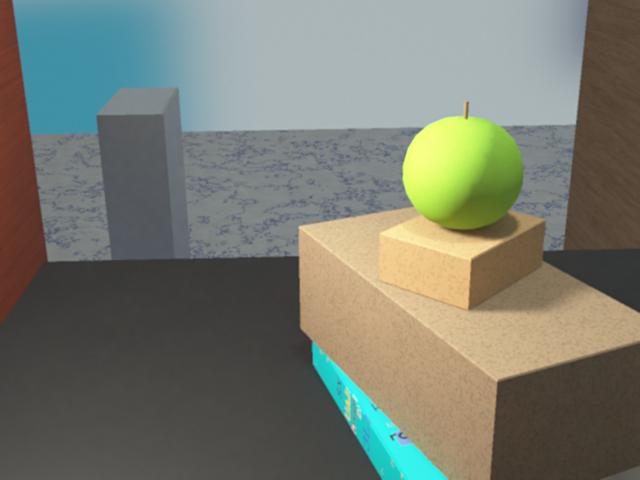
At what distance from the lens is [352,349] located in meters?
0.556

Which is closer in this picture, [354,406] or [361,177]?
[354,406]

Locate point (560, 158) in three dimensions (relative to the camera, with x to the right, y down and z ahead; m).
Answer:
(1.118, -0.379, 3.988)

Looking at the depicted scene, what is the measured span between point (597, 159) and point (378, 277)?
6.868 ft

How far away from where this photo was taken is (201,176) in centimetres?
378.0

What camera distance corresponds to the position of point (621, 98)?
2.267m

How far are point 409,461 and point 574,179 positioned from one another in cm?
232.0

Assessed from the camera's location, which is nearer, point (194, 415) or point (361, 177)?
point (194, 415)

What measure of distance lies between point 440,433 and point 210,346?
9.87 inches

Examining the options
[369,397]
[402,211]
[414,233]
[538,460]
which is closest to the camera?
[538,460]

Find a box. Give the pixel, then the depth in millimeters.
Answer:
(461,257), 470 millimeters

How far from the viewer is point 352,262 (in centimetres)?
54.4

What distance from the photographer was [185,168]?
3898 mm

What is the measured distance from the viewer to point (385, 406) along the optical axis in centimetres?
52.5

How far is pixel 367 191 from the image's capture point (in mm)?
3560

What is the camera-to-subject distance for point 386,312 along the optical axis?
0.503 metres

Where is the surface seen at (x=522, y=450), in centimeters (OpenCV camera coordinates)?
(10.2, 10.6, 43.2)

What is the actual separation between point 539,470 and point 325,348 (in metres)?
0.195
